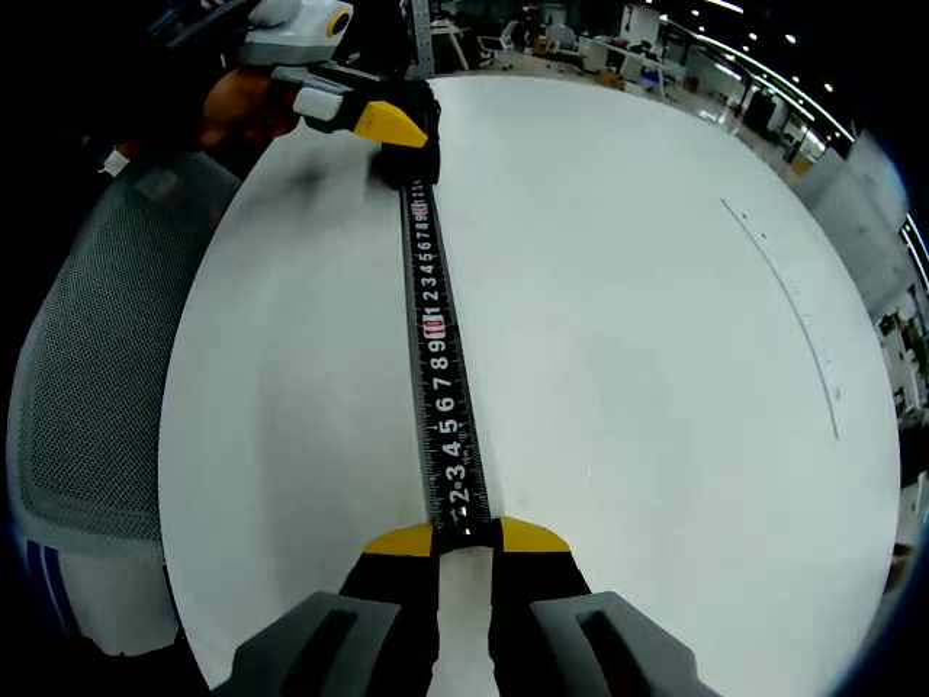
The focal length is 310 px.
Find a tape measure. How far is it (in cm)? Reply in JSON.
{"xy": [450, 450], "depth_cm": 11.8}
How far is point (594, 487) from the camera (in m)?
0.131
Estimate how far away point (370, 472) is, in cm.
13.4
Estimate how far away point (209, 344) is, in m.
0.162
